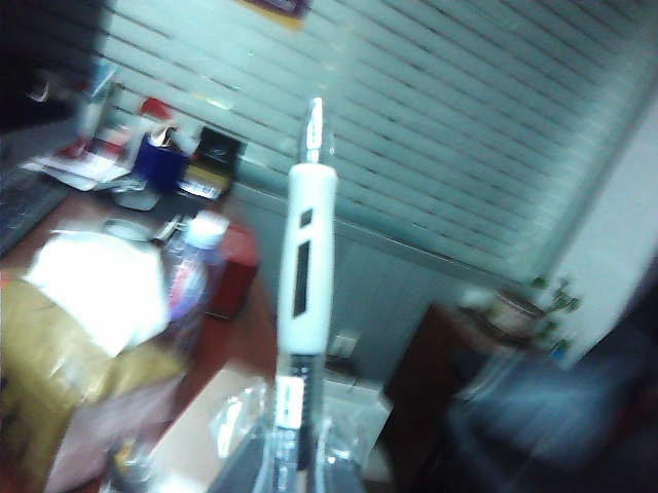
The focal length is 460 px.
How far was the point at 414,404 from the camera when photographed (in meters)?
1.559

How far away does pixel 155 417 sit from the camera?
37.2 cm

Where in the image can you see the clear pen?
[306,288]

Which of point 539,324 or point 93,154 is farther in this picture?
point 539,324

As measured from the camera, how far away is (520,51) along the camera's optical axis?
1.375 m

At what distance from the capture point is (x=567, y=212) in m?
1.642

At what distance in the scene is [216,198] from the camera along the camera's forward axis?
117.2 cm

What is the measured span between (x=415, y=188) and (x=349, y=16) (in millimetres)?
532

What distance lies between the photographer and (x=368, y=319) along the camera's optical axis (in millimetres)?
1618

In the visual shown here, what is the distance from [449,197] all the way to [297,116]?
56.1 centimetres

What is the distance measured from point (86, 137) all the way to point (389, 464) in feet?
4.474

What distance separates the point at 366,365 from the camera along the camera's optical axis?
170.1 cm

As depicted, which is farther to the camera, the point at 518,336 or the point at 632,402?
the point at 518,336

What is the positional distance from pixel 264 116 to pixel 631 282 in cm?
118.2

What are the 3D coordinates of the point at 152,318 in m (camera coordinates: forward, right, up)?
(0.371, -0.146, -0.056)

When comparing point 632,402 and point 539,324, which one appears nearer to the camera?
point 632,402

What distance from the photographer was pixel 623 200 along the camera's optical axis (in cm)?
149.8

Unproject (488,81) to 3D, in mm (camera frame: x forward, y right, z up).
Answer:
(1390, 454, 498)
